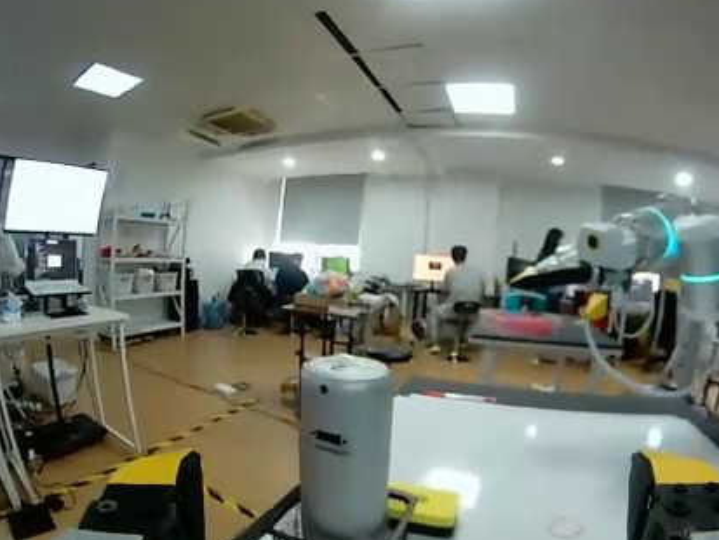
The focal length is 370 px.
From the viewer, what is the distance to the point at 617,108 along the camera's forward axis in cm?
255.6

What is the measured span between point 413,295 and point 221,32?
3.88 meters

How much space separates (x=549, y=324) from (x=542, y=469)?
131.8 cm

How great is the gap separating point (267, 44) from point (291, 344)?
3.27 meters

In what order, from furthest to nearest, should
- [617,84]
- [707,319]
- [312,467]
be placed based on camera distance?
[617,84]
[707,319]
[312,467]

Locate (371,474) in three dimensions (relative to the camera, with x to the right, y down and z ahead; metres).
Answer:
(0.003, 0.103, 0.167)

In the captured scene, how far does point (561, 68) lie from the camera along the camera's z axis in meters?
2.24

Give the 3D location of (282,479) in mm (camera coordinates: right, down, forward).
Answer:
(-408, 995, 1555)

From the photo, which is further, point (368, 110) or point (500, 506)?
point (368, 110)

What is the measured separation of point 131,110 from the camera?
3246mm

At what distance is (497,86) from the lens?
8.862 ft

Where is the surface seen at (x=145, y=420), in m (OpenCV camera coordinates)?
(-1.435, 0.918, 1.960)

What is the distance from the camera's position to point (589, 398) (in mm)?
634

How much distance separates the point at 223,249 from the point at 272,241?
0.85 metres

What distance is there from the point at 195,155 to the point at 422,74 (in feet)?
11.60

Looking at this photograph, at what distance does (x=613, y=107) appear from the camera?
2549 millimetres

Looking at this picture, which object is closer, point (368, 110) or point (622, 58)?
point (622, 58)

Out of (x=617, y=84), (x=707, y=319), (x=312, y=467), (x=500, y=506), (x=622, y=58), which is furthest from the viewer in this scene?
(x=617, y=84)

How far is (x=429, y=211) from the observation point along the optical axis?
4.89 m

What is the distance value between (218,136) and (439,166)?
9.896ft

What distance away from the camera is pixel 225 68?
2.69m

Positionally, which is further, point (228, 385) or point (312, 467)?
point (228, 385)

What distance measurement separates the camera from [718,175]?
9.389 ft
